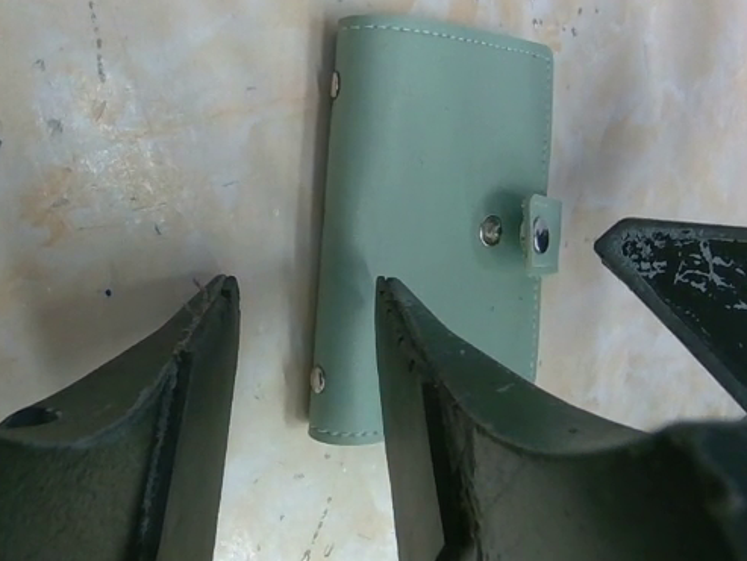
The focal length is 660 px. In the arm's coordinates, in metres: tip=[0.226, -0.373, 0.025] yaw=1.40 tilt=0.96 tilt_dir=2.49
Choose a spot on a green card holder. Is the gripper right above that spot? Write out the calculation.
Green card holder: pixel (441, 216)
Where the gripper would land: (270, 285)
Error right in the image: about 0.042 m
Error up in the image: about 0.016 m
Image right, in the arm's axes = (cos(yaw), sin(yaw)) = (cos(1.40), sin(1.40)) = (0.170, 0.985)
Image up, in the arm's axes = (-sin(yaw), cos(yaw)) = (-0.985, 0.170)
Move = error right * image right + error up * image up = 0.042 * (0.170, 0.985) + 0.016 * (-0.985, 0.170) = (-0.009, 0.044) m
Goal = tip + move = (0.226, -0.373) + (-0.009, 0.044) = (0.217, -0.329) m
Distance to move = sqrt((-0.009)^2 + 0.044^2) = 0.045 m
Lined up (within 0.02 m)? 0.045 >= 0.02, so no
